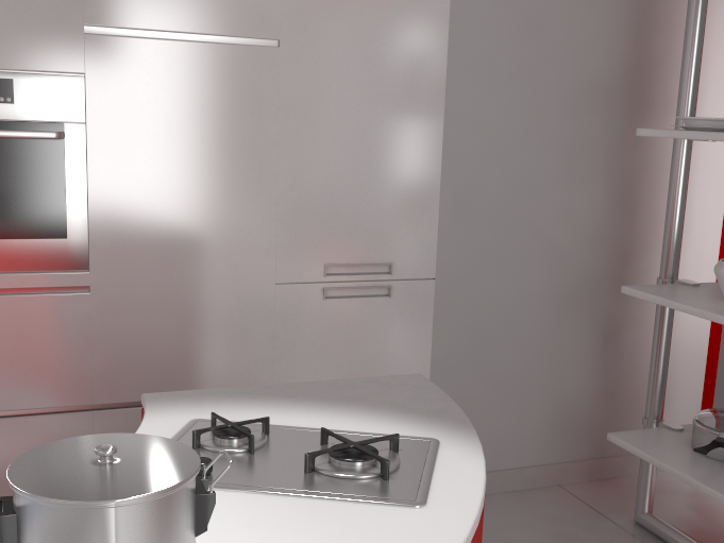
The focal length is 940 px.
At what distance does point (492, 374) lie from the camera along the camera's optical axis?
358 cm

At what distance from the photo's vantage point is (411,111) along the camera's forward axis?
3.27m

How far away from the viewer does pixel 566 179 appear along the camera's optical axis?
3546mm

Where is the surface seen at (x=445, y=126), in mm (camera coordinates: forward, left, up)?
(3332, -296, 508)

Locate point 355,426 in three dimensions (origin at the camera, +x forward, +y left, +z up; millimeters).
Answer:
(1720, 12, -285)

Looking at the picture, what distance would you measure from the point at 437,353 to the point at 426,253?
0.38m

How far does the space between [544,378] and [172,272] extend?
1.52m

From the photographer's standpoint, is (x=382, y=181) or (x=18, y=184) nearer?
(x=18, y=184)

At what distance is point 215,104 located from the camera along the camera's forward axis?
9.94 ft

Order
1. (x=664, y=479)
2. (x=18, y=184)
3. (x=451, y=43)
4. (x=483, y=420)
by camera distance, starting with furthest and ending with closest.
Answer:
(x=664, y=479), (x=483, y=420), (x=451, y=43), (x=18, y=184)

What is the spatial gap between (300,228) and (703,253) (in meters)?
1.74

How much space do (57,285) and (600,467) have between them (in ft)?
7.35

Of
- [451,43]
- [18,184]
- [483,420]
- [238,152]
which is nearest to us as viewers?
[18,184]

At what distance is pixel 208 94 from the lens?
302 cm

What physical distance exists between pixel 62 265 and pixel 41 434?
0.55 m

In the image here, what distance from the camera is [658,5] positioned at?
140 inches

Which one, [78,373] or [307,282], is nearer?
[78,373]

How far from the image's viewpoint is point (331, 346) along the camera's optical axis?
3314mm

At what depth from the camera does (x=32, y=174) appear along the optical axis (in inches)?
113

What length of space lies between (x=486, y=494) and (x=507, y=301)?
2.52 feet

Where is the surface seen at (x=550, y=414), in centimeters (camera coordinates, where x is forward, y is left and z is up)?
(371, -75, -57)

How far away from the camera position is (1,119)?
9.24 feet

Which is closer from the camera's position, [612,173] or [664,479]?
[612,173]
